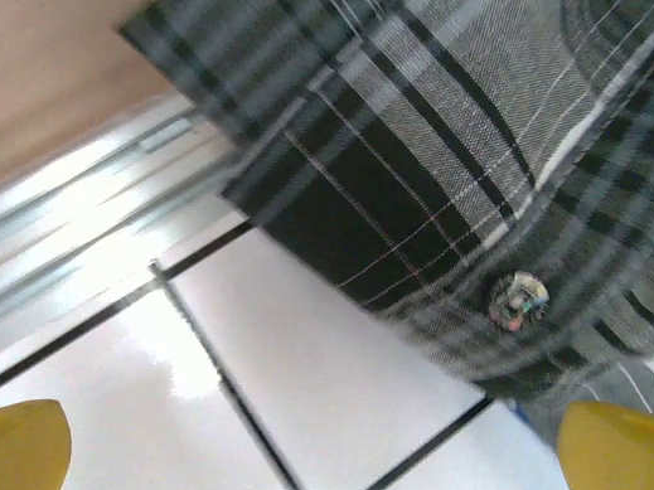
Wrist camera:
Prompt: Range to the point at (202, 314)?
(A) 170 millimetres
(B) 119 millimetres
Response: (A) 170 millimetres

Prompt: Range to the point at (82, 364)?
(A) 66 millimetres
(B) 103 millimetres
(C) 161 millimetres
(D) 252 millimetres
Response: (C) 161 millimetres

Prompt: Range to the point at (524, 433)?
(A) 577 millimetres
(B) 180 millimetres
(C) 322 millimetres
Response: (B) 180 millimetres

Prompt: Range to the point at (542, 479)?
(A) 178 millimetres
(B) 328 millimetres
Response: (A) 178 millimetres

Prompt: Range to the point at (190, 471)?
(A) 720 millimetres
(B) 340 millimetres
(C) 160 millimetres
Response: (C) 160 millimetres

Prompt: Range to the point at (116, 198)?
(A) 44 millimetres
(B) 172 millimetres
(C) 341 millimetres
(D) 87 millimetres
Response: (B) 172 millimetres

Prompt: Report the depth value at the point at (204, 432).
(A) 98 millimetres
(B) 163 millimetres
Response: (B) 163 millimetres

